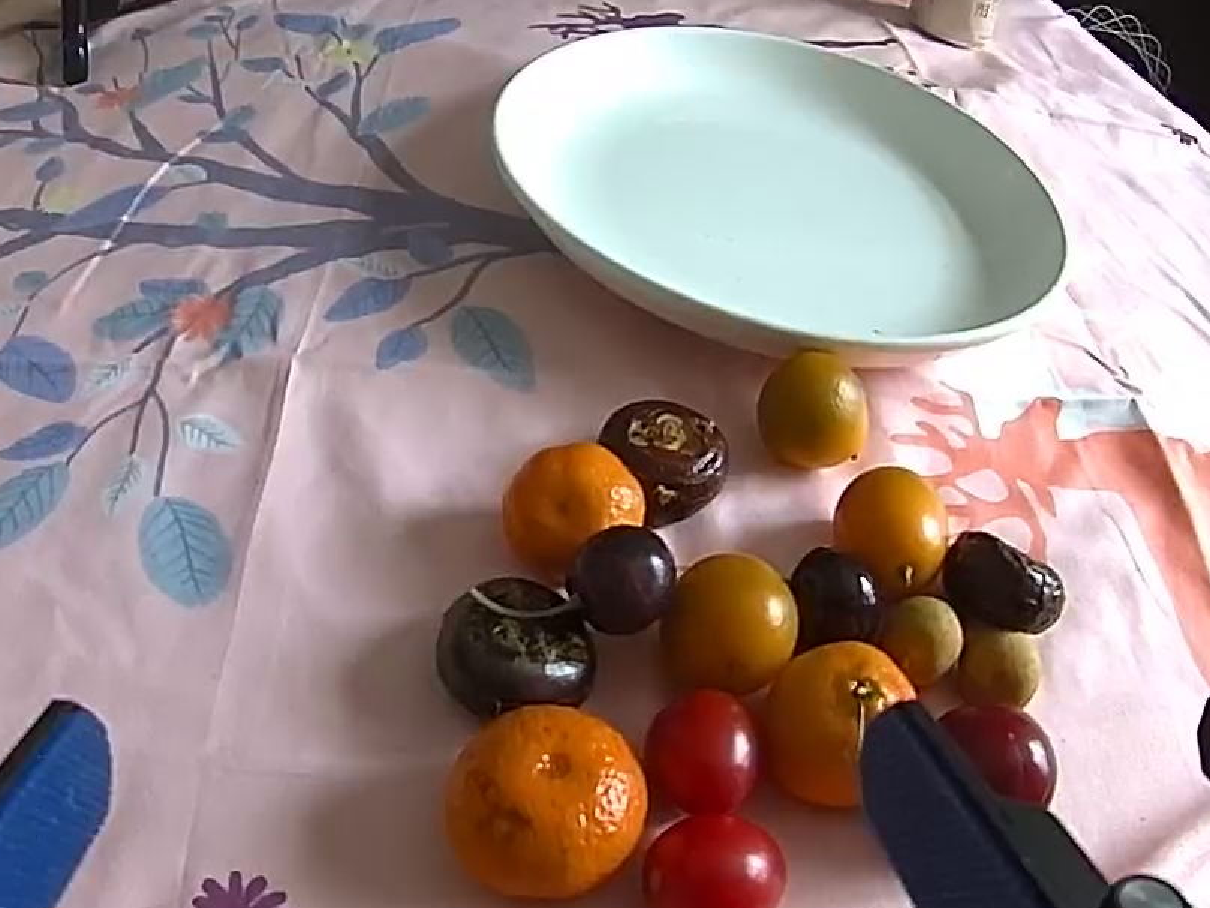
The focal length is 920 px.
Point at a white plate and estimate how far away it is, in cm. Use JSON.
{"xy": [765, 192], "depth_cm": 39.0}
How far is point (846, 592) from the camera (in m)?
0.230
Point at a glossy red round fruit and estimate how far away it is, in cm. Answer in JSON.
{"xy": [1007, 746], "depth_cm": 18.8}
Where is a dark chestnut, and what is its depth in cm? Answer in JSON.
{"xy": [667, 442], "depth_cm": 27.3}
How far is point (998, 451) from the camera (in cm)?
29.5
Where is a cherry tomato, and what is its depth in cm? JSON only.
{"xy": [716, 875], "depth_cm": 17.8}
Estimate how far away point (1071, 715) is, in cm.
22.4
